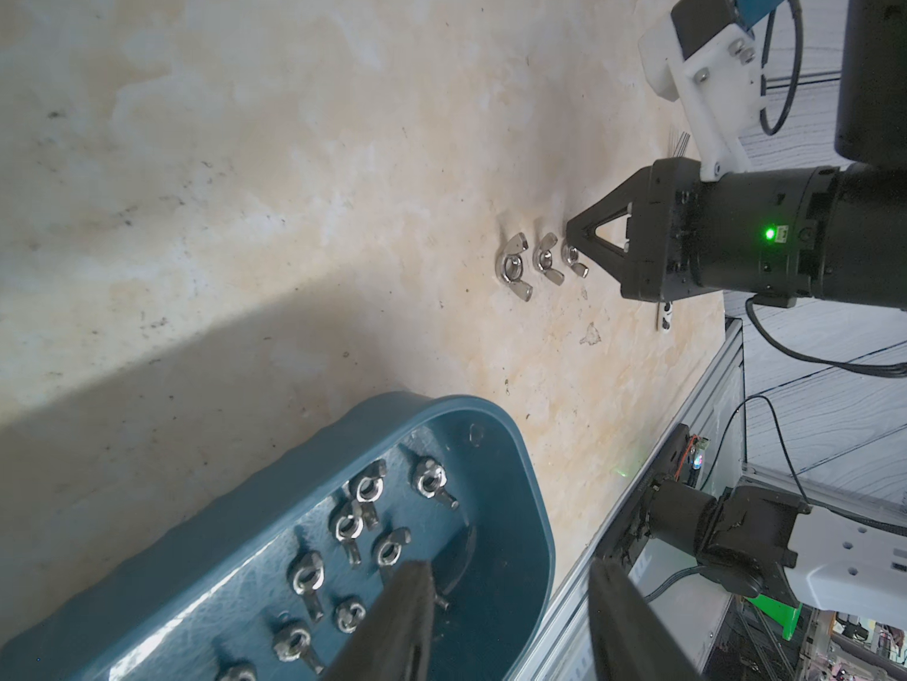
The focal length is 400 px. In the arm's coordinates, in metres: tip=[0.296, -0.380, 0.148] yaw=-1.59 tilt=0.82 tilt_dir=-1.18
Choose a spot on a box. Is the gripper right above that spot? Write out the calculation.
Box: at (507, 439)
Going straight down, the gripper lands at: (363, 467)
Gap right in the image ~ 0.069 m
Gap up in the image ~ -0.009 m (measured in the arm's xy plane; from this camera angle, the point appears above the landing spot)
Image right, in the arm's axes = (cos(yaw), sin(yaw)) = (cos(-1.59), sin(-1.59)) = (-0.019, -1.000)
Image up, in the arm's axes = (-sin(yaw), cos(yaw)) = (1.000, -0.019)
Move = gap right * image right + gap up * image up = 0.069 * (-0.019, -1.000) + (-0.009) * (1.000, -0.019) = (-0.010, -0.069) m
New position = tip + move = (0.296, -0.380) + (-0.010, -0.069) = (0.286, -0.449) m
Distance to move = sqrt((-0.010)**2 + (-0.069)**2) = 0.070 m
Lined up (within 0.02 m)? 0.070 >= 0.02, so no
